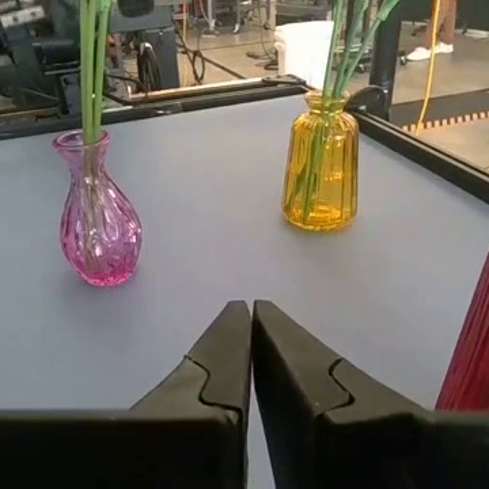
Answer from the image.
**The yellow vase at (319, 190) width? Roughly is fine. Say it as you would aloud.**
Fifty-six millimetres.

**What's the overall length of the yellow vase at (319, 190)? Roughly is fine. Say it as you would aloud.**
One hundred ten millimetres.

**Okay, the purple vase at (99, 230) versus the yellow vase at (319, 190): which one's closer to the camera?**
The purple vase.

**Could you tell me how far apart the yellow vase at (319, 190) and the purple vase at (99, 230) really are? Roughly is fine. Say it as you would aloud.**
One hundred eighty-six millimetres.

